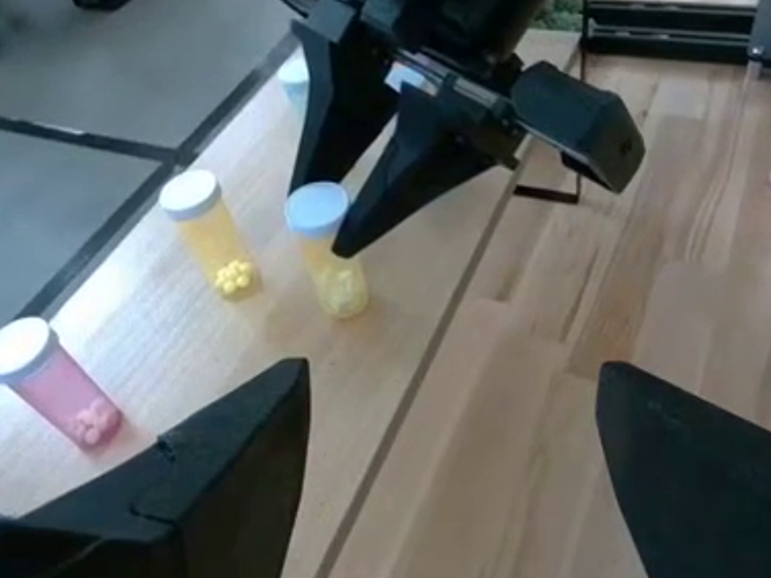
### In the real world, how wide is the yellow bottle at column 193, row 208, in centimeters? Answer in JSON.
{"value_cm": 2.4}

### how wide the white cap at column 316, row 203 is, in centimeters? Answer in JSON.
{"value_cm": 2.5}

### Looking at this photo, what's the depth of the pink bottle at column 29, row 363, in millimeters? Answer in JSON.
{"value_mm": 244}

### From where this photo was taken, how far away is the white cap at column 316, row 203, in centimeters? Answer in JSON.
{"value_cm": 26.9}

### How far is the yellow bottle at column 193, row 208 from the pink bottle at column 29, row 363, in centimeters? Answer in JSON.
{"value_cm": 9.1}

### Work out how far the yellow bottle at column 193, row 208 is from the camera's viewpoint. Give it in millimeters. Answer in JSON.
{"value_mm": 292}

